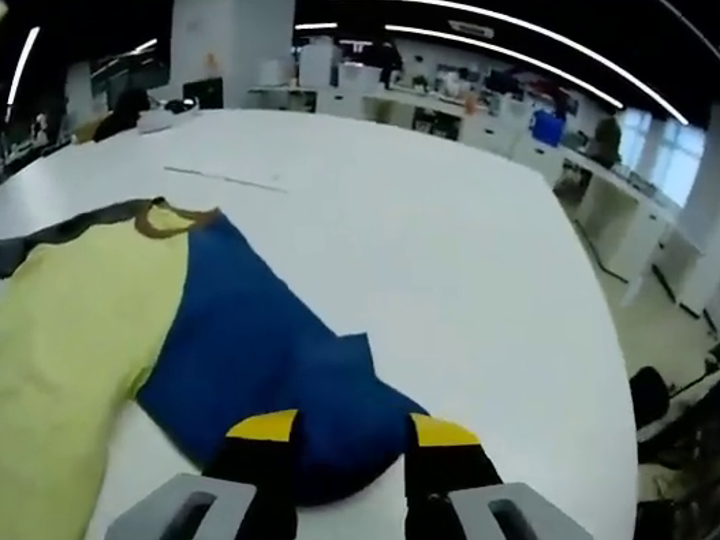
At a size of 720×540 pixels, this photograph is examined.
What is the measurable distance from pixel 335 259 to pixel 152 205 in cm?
27.1

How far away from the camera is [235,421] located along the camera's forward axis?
0.435 ft

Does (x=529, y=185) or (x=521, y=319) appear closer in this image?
(x=521, y=319)

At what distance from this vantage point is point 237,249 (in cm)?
25.6

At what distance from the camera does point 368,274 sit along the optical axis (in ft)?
0.859

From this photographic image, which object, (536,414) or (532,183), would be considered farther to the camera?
(532,183)

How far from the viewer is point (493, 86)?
407.7 centimetres

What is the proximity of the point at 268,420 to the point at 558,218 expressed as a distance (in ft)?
1.961

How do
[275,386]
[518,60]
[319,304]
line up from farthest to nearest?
[518,60], [319,304], [275,386]

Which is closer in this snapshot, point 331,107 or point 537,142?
point 537,142

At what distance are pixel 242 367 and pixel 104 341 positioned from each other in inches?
4.90

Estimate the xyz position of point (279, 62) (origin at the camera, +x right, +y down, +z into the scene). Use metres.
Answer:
(-0.723, -1.960, 2.131)

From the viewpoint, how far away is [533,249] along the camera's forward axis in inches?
13.76

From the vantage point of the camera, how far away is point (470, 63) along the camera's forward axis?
4093 millimetres

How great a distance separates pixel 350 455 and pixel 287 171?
16.65 inches

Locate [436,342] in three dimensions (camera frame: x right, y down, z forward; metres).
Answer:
(0.058, 0.054, 0.209)

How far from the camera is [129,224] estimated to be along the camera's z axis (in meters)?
0.278

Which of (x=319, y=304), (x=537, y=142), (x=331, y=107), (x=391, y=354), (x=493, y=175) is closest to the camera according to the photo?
(x=391, y=354)

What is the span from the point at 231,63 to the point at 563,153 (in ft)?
10.430

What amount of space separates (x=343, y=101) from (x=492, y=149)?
1.254 metres

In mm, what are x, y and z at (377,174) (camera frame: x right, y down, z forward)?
(31, -161, 471)

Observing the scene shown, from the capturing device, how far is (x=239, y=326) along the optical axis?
7.42 inches

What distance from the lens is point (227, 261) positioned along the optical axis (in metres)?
0.241
